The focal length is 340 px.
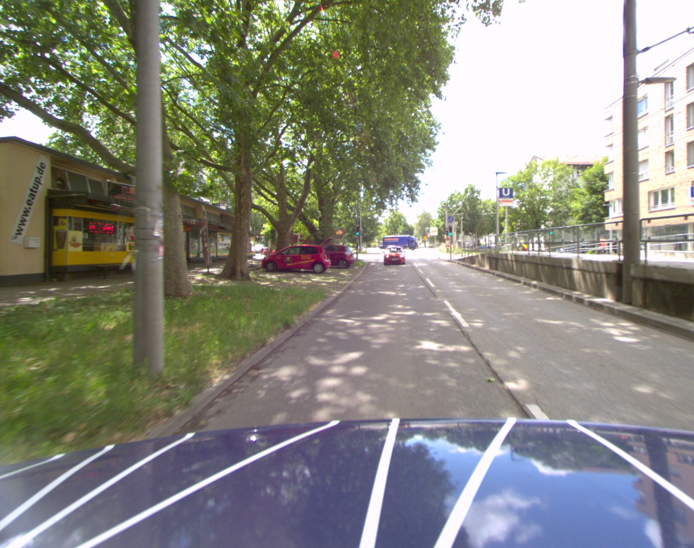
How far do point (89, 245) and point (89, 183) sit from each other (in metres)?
2.74

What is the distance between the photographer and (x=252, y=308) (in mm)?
8002

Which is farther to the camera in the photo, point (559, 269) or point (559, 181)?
point (559, 181)

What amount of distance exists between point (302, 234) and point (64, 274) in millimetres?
40949

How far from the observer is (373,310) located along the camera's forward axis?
29.4 feet

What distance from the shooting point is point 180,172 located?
56774 millimetres

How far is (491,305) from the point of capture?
8.43 m

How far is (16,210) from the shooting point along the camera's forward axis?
11.6 meters

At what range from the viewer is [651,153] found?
24106 mm

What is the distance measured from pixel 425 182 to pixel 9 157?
1960 centimetres

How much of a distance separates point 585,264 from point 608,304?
1787mm

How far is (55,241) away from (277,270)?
8427 mm

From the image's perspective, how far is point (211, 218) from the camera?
26939 mm

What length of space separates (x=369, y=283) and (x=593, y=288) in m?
8.88

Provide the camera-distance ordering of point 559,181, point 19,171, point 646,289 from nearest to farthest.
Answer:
point 646,289 < point 19,171 < point 559,181

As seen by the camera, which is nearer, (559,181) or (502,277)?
(502,277)

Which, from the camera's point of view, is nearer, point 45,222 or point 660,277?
point 660,277

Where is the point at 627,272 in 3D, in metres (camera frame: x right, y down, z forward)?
(5.72, -0.01, 6.19)

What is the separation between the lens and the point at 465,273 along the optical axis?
17272 mm

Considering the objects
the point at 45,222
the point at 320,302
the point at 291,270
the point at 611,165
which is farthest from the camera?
the point at 611,165

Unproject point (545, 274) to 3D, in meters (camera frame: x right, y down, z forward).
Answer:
(6.43, 0.04, 10.19)

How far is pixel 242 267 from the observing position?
14087 mm

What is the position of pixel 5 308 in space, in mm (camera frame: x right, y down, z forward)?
(-7344, 700, 8842)
